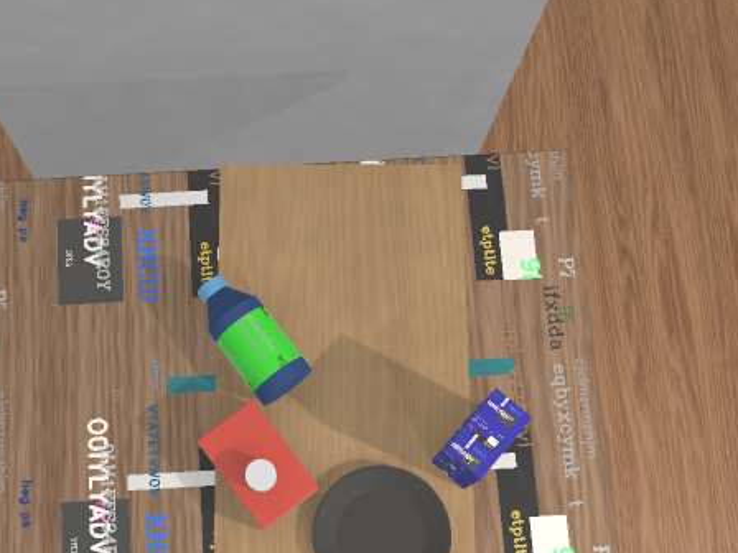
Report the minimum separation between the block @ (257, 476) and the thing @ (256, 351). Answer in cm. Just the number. 0.6
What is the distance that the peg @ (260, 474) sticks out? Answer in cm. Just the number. 2.0
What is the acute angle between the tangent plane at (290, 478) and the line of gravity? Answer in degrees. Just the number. 90
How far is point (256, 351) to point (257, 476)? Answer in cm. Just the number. 11.9
